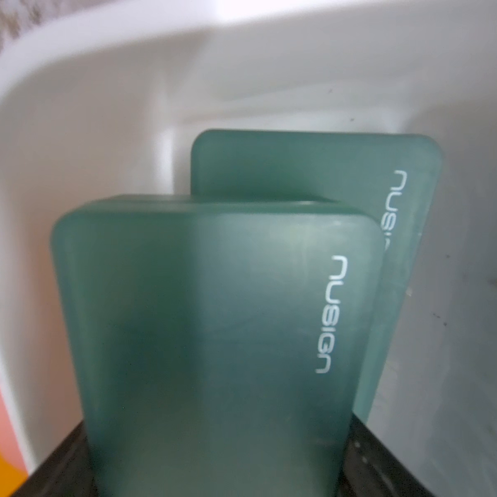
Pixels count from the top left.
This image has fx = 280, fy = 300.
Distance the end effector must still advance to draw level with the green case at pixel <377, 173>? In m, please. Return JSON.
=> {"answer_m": 0.021}
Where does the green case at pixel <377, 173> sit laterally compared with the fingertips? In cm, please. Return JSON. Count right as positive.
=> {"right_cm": 4.6}
